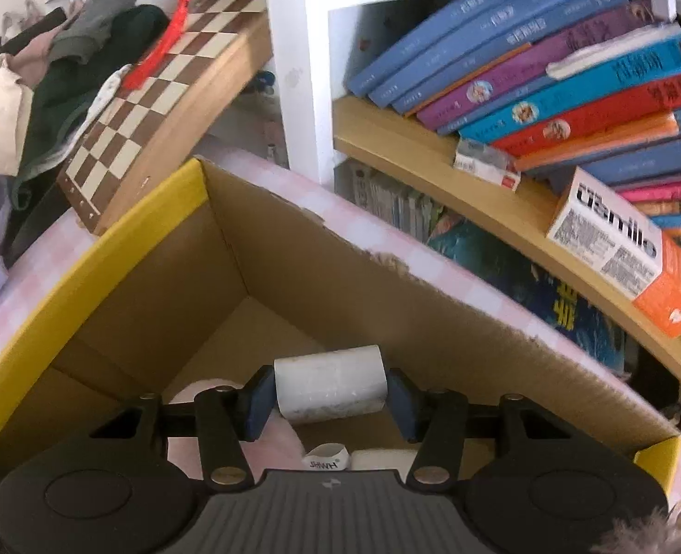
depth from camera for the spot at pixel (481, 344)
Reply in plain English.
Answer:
The depth of the spot at pixel (481, 344) is 10.8 centimeters.
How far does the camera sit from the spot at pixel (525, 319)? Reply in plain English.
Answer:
From where the picture was taken, the spot at pixel (525, 319) is about 21.9 centimeters away.
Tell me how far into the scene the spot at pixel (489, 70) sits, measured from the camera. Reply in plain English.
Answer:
From the look of it, the spot at pixel (489, 70) is 20.9 centimeters from the camera.
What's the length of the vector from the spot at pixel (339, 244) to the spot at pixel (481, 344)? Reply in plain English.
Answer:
The distance separating the spot at pixel (339, 244) and the spot at pixel (481, 344) is roughly 6.0 centimeters.
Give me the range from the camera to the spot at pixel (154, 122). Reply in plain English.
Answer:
The distance between the lens and the spot at pixel (154, 122) is 22.6 centimeters.
